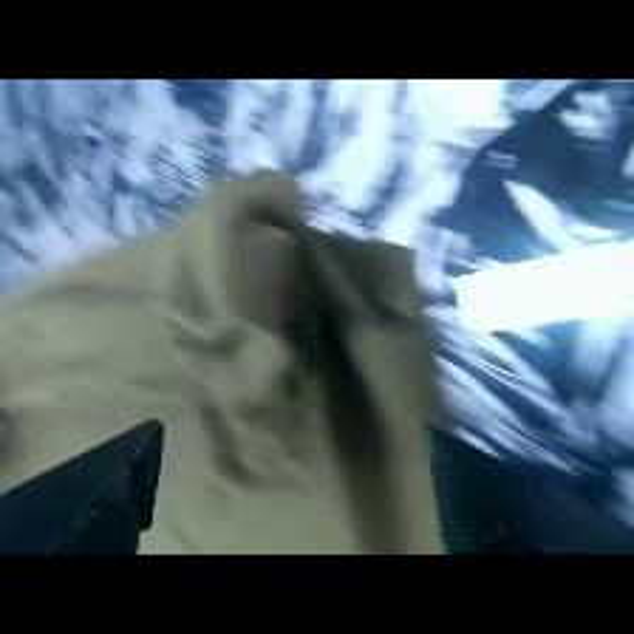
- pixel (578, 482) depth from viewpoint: 24.9 cm.
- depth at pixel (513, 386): 25.1 cm.
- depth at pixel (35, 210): 41.6 cm.
